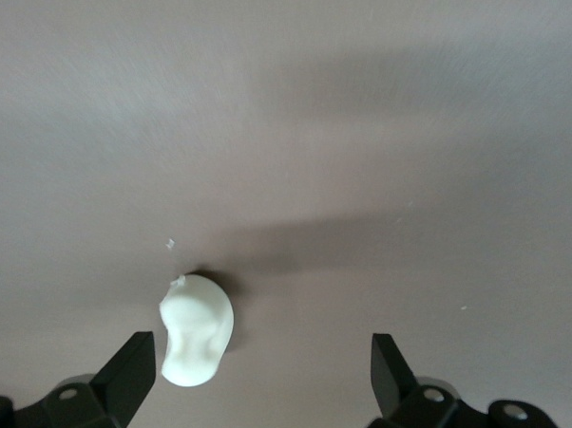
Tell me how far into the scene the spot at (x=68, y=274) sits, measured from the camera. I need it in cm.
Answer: 23.3 centimeters
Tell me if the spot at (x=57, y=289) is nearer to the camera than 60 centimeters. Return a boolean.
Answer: true
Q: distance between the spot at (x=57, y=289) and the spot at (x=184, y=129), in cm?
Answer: 13.7 centimeters
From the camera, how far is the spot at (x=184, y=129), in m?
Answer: 0.204 meters
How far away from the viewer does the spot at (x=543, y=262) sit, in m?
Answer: 0.227 meters
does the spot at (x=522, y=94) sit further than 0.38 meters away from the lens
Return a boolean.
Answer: false
